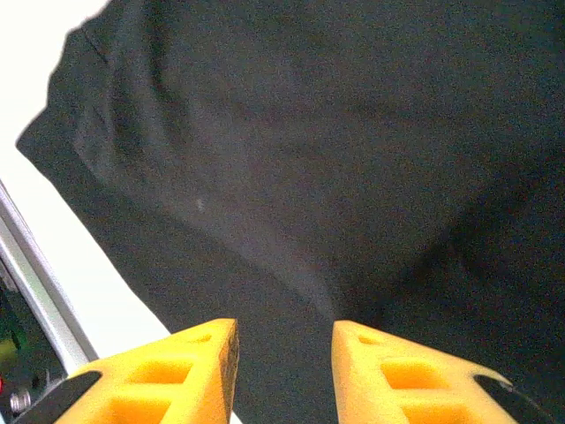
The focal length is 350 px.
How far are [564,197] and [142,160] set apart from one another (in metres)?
0.192

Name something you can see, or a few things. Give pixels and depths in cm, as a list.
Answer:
- black cloth (291, 177): 15.5 cm

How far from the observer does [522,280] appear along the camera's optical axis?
0.373 feet

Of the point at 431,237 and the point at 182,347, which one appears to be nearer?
the point at 182,347

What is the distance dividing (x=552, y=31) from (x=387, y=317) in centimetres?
11.1

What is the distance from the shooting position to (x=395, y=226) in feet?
0.432

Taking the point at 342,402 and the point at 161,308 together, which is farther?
the point at 161,308

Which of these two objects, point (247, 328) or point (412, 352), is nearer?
point (412, 352)

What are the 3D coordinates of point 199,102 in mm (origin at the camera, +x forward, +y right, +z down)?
(179, -42, -57)

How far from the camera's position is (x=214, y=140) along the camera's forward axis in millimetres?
174

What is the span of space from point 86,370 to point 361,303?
99 millimetres

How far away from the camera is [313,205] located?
149 millimetres

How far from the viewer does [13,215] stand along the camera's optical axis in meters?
0.258

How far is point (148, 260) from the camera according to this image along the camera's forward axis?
19.0 cm

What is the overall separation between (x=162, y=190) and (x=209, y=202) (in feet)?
0.108

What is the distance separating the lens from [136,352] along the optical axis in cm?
7.1

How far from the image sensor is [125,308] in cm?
20.0

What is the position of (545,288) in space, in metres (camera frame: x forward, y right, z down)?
(0.111, 0.085, 0.025)
